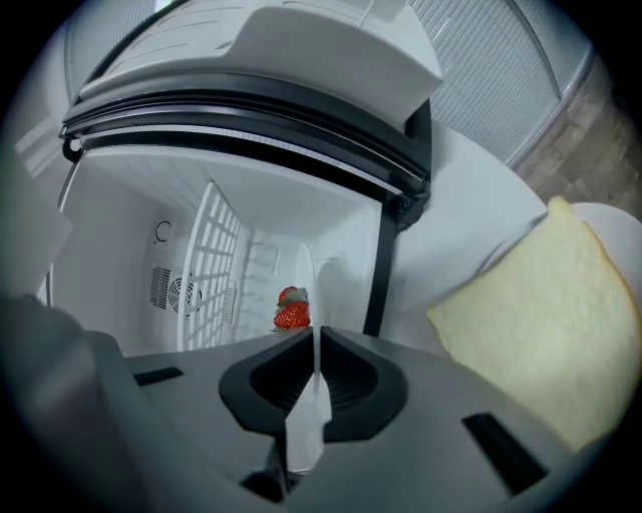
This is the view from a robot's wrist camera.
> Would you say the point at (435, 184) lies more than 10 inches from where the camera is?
no
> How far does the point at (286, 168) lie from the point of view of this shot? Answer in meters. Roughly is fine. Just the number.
0.12
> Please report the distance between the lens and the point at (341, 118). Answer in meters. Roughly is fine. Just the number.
0.08
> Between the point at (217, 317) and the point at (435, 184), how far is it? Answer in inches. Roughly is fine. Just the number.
15
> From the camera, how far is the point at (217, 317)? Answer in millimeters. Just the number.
226
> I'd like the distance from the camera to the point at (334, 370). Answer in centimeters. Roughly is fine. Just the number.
8
